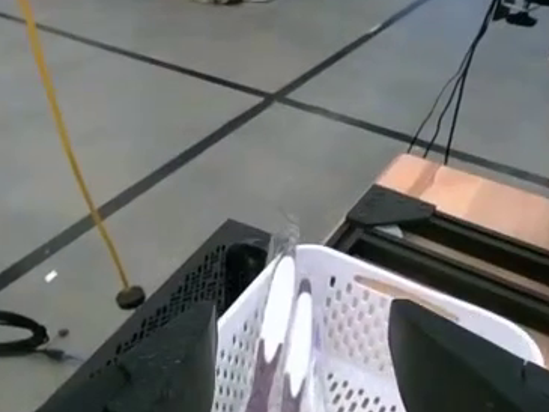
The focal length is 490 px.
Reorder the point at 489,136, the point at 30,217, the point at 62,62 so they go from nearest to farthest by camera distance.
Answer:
1. the point at 30,217
2. the point at 489,136
3. the point at 62,62

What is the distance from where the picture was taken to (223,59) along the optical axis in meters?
2.914

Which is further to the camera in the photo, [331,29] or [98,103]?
[331,29]

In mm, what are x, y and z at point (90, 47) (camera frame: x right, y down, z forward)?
(-1153, -993, 3051)

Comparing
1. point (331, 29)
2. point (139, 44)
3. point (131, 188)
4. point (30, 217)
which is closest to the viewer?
point (30, 217)

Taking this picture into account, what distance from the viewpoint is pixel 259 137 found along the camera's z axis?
2.211 metres

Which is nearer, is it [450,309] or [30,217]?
[450,309]

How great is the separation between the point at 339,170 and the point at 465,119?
0.847 meters

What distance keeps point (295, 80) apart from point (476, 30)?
1.536 m

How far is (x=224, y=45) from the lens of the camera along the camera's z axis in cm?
309.0

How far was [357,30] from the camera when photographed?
11.015ft

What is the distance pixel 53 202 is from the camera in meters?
1.798

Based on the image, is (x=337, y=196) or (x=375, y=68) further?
(x=375, y=68)

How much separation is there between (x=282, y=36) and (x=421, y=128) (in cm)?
135.5

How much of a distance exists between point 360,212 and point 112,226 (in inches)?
56.83

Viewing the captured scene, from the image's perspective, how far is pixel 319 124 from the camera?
2.325 meters

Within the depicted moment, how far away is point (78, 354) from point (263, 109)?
153.8cm

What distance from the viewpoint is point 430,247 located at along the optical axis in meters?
0.409

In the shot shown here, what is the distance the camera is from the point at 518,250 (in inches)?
15.58

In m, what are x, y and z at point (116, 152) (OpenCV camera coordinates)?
(-0.683, -0.229, 2.087)

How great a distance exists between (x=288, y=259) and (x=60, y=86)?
8.758ft

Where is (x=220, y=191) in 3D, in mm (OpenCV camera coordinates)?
(-212, -54, 1888)

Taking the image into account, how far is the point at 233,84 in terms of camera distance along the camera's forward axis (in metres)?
2.661
